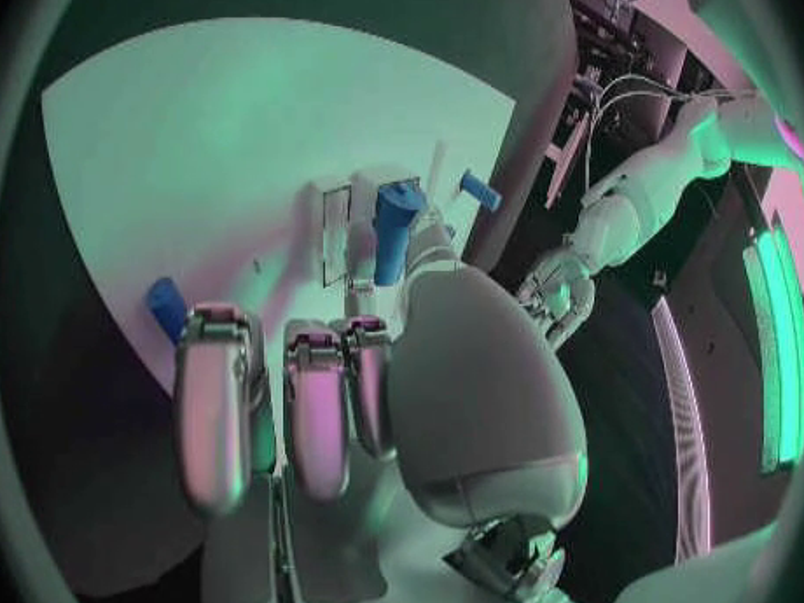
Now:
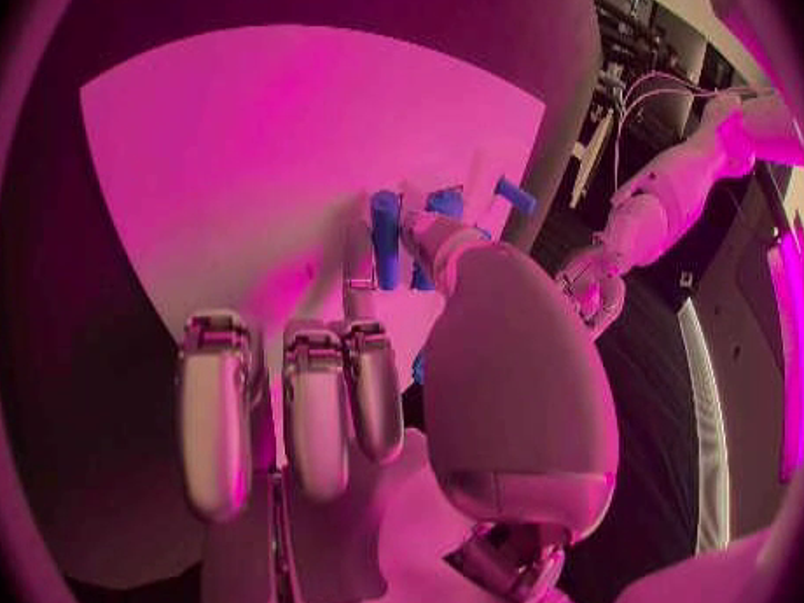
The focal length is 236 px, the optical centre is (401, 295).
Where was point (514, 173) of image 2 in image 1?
[482, 170]
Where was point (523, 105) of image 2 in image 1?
[494, 104]
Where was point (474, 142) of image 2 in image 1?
[436, 136]
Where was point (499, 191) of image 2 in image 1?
[463, 186]
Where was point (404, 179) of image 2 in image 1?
[356, 171]
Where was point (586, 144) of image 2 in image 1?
[561, 146]
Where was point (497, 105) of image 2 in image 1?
[462, 100]
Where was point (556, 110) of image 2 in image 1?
[528, 110]
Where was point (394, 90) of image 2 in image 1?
[346, 80]
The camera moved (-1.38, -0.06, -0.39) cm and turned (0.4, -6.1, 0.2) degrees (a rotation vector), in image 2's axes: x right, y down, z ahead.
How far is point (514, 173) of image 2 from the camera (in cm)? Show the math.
In image 1: (482, 170)
Lens distortion: too large to triangulate
Depth ~ 26.7 cm
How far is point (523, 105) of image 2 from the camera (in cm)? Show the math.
In image 1: (494, 104)
Lens distortion: too large to triangulate
Depth ~ 20.5 cm
